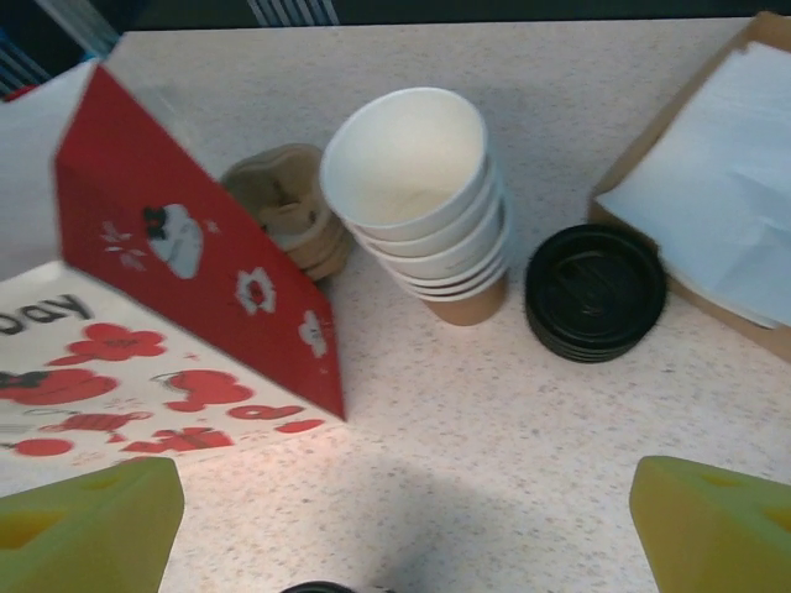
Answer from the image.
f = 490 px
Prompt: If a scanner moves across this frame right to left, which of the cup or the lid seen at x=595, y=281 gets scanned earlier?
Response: The lid

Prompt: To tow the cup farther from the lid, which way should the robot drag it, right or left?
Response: Left

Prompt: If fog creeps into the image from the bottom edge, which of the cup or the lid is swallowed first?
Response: The lid

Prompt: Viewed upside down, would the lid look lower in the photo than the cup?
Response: No

